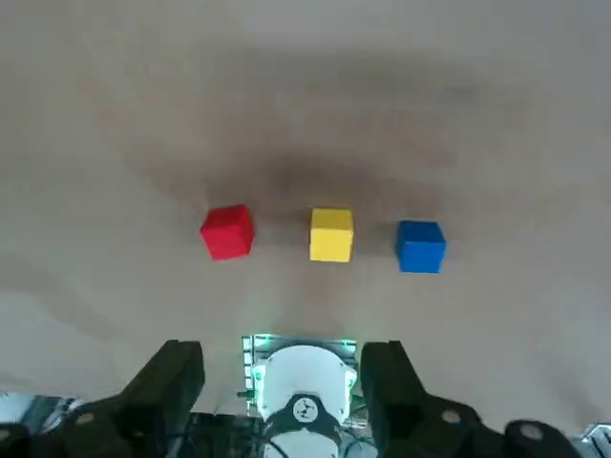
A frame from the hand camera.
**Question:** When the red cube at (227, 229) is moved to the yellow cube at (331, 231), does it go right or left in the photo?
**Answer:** right

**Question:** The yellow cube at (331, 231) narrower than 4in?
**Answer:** Yes

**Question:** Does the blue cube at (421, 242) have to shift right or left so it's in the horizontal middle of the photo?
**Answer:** left

